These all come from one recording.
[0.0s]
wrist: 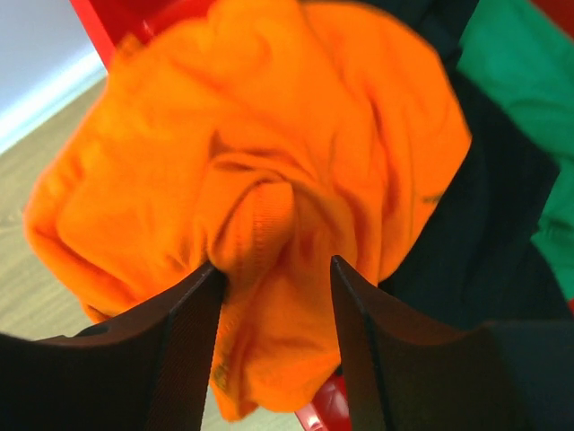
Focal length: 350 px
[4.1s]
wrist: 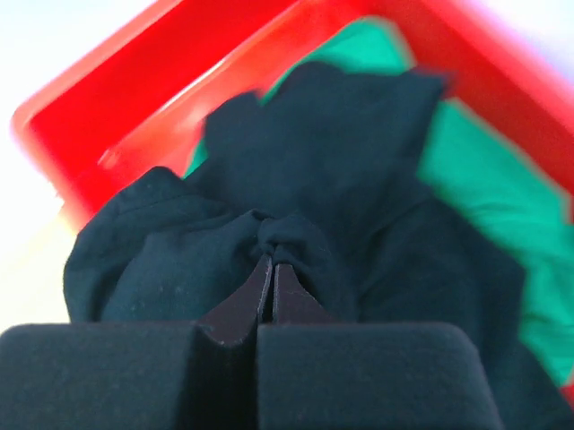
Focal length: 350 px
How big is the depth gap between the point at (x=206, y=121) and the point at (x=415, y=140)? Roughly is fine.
approximately 5 cm
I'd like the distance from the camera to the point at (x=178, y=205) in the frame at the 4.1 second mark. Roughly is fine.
approximately 19 cm
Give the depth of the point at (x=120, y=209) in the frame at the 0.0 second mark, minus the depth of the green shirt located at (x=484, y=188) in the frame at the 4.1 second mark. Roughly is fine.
-9 cm
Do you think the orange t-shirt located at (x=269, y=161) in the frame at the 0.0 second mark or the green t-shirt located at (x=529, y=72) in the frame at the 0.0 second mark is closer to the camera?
the orange t-shirt
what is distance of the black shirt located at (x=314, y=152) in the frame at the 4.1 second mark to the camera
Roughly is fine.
approximately 23 cm
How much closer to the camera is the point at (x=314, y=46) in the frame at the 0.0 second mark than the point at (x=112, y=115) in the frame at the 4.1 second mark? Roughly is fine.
11 cm
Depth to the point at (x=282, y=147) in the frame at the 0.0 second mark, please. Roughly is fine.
approximately 16 cm
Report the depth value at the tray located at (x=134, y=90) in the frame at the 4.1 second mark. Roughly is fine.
approximately 28 cm
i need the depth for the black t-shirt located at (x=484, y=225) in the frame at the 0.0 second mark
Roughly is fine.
approximately 21 cm
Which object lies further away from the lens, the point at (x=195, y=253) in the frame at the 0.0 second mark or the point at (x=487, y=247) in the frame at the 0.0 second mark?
the point at (x=487, y=247) in the frame at the 0.0 second mark
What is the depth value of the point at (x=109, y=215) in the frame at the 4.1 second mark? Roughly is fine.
approximately 18 cm
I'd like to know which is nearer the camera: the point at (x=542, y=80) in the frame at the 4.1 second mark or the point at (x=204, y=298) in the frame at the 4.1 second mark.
the point at (x=204, y=298) in the frame at the 4.1 second mark
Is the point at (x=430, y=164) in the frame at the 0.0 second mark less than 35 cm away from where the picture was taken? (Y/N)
Y
